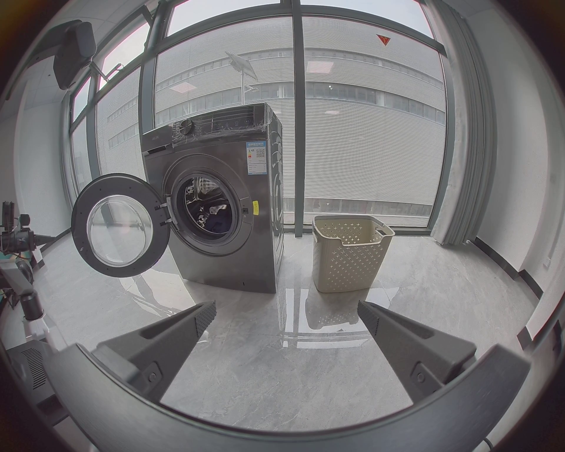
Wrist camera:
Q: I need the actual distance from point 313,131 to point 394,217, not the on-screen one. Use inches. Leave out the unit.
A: 44.0
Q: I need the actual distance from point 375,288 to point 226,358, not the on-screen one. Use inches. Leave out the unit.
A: 32.3
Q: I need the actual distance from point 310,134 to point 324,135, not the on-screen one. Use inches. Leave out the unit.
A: 4.5
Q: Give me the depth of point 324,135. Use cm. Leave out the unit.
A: 103.9
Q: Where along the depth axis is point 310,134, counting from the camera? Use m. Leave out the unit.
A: 1.044
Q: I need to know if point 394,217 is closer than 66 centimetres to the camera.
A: Nope
